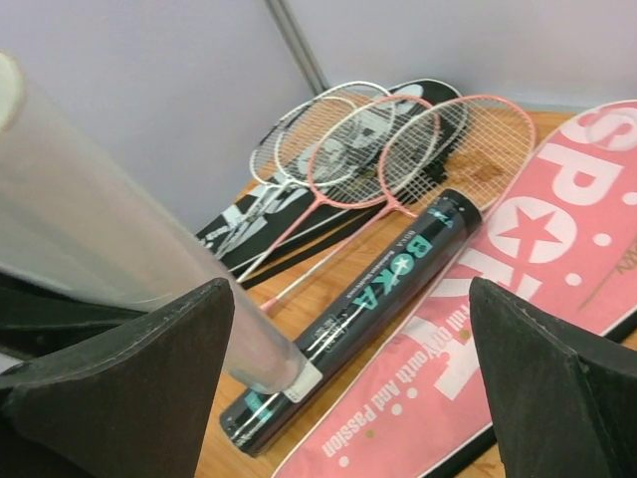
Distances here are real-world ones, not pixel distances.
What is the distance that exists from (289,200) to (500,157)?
0.349 metres

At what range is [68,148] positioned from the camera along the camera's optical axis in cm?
16.6

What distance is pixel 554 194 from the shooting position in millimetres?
525

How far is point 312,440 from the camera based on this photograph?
47.8 cm

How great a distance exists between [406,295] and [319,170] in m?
0.328

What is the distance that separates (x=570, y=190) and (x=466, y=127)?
0.674ft

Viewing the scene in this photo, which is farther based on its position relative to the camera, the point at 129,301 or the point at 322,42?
the point at 322,42

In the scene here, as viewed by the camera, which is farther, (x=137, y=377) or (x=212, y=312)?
(x=212, y=312)

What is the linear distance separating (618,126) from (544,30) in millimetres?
169

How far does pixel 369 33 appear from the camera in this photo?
0.772 m

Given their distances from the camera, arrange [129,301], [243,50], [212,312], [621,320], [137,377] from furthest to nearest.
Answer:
1. [243,50]
2. [621,320]
3. [129,301]
4. [212,312]
5. [137,377]

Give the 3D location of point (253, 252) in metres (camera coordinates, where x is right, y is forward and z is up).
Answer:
(-0.104, 0.706, -0.022)

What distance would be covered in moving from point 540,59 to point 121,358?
0.700 metres

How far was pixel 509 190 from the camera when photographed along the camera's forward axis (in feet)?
1.822

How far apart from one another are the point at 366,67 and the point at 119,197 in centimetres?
75.4

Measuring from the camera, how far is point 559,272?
46.7 centimetres

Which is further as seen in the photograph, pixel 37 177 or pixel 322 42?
pixel 322 42

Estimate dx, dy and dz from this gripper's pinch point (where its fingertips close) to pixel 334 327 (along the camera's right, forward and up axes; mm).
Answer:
(14, 343, -84)

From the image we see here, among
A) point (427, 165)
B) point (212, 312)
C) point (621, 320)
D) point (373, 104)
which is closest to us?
point (212, 312)

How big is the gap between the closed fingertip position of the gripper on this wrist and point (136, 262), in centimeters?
11.0

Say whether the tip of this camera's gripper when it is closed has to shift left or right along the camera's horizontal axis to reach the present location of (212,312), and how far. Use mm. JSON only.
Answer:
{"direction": "left", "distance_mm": 37}

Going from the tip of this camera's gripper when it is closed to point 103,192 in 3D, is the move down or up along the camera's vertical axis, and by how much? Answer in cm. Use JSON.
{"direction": "up", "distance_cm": 3.6}

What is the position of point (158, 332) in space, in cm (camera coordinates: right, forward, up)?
(-3.5, 9.8, -2.1)

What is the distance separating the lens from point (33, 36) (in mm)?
600

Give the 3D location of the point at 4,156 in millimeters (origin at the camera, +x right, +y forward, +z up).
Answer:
(-103, 147, 27)

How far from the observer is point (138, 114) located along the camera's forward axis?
28.40 inches

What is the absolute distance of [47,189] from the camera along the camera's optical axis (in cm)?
15.7
